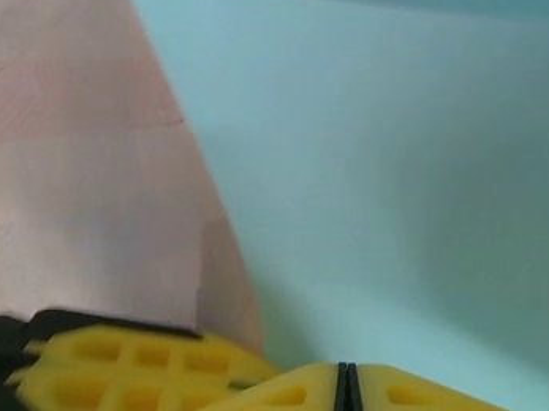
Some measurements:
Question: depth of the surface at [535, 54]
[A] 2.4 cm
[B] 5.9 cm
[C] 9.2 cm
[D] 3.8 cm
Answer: C

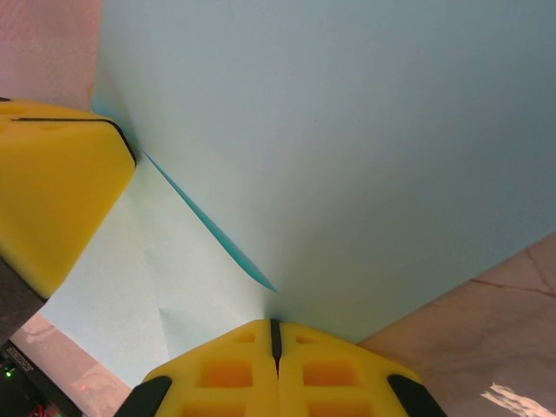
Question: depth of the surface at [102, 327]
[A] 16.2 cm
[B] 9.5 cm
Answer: A

